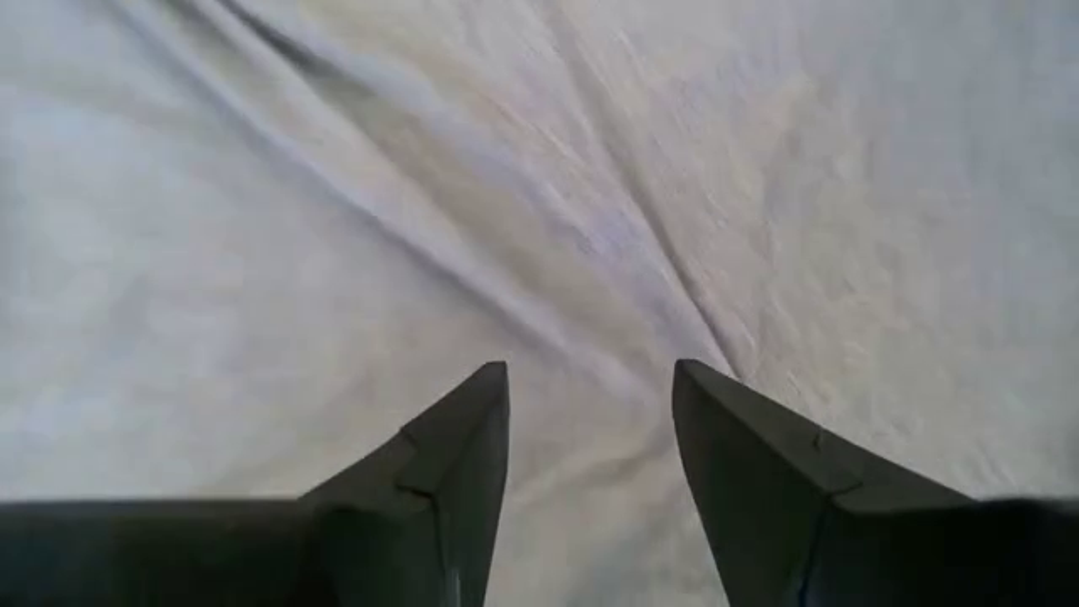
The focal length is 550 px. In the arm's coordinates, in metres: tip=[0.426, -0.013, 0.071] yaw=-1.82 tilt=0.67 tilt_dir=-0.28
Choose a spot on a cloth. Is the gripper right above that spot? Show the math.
Cloth: pixel (349, 196)
Where the gripper would land: (562, 431)
Offset right in the picture ≈ -0.078 m
Offset up in the picture ≈ 0.082 m
Picture right, in the arm's axes = (cos(yaw), sin(yaw)) = (cos(-1.82), sin(-1.82)) = (-0.247, -0.969)
Picture up, in the arm's axes = (-sin(yaw), cos(yaw)) = (0.969, -0.247)
Move = offset right · picture right + offset up · picture up = -0.078 · (-0.247, -0.969) + 0.082 · (0.969, -0.247) = (0.099, 0.055) m
Goal = tip + move = (0.426, -0.013) + (0.099, 0.055) = (0.525, 0.042) m
Length of the move = √(0.099² + 0.055²) = 0.113 m
Lined up (within 0.02 m)? 0.113 ≥ 0.02, so no
